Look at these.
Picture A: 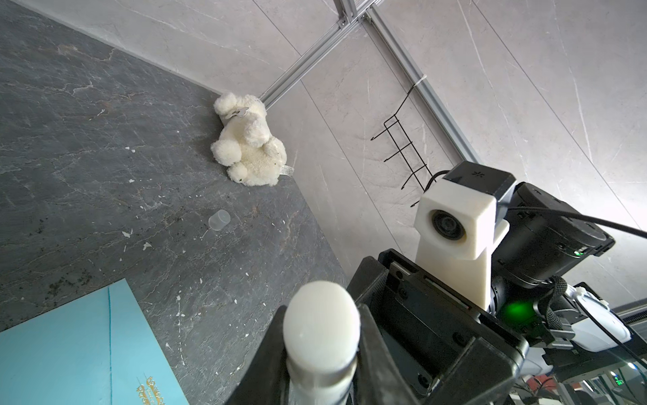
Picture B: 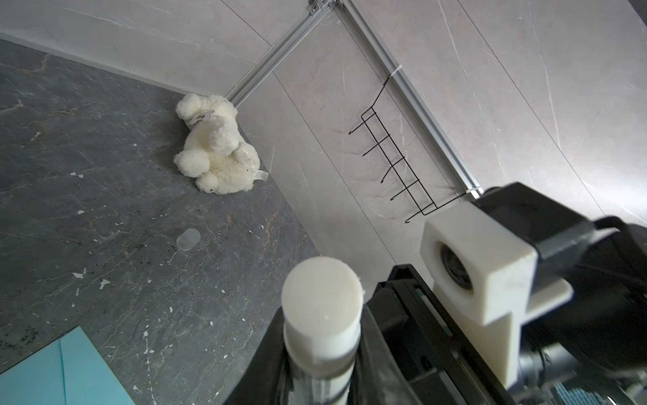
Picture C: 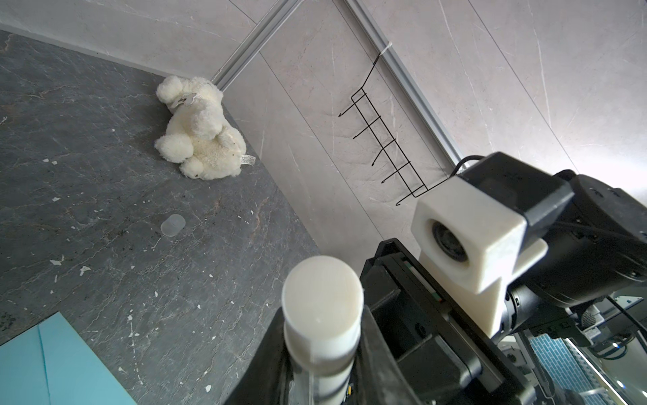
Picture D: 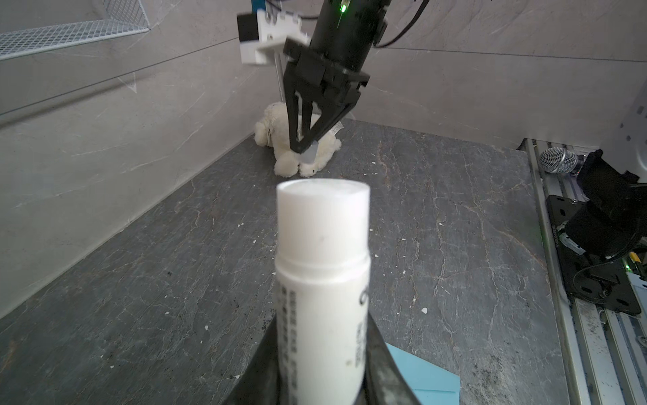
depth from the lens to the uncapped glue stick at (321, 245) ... 0.050 m
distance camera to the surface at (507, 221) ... 0.403 m
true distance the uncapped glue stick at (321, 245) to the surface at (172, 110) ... 0.600 m
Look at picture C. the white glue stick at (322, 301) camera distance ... 0.060 m
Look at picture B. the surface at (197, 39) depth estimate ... 0.529 m
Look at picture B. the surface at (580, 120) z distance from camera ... 0.549 m
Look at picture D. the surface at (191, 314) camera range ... 0.326 m
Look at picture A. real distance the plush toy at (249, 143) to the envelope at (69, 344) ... 0.343 m
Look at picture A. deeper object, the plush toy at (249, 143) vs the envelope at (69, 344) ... the plush toy
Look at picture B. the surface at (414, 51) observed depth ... 0.629 m
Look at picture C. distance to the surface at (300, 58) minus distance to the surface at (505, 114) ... 0.112 m
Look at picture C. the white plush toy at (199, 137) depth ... 0.419 m
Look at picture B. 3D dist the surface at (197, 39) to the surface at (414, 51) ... 0.561 m
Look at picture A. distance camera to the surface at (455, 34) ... 0.632 m
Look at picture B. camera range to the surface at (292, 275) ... 0.066 m
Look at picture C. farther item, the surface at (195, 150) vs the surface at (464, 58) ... the surface at (464, 58)
